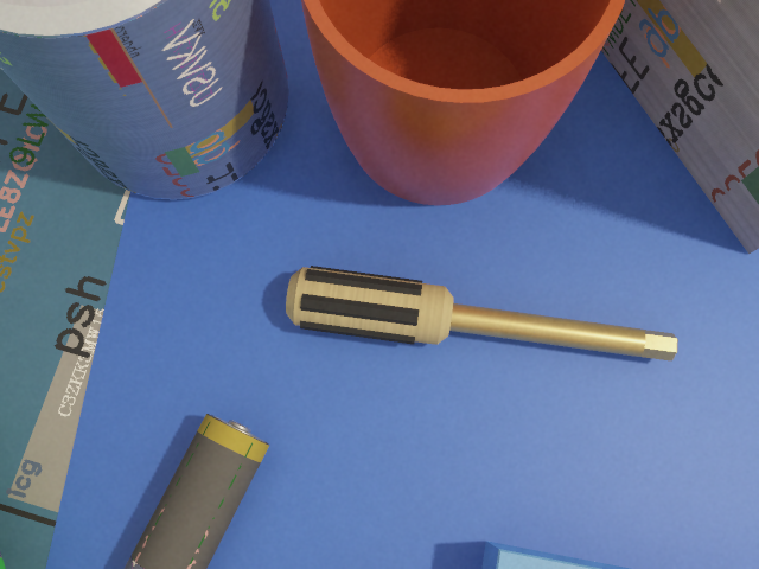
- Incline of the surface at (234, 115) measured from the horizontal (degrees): 90
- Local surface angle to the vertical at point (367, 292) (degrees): 82
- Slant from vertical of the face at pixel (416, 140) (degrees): 2
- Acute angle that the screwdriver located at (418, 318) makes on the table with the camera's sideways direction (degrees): 8
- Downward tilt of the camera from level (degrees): 77
